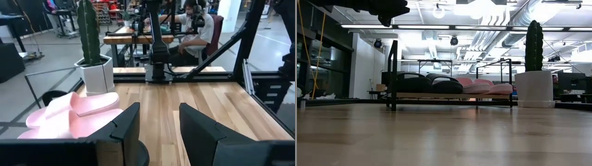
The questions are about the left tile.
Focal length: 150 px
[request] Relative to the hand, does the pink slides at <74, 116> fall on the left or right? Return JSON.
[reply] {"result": "left"}
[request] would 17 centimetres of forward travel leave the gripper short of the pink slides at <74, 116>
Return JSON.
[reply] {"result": true}
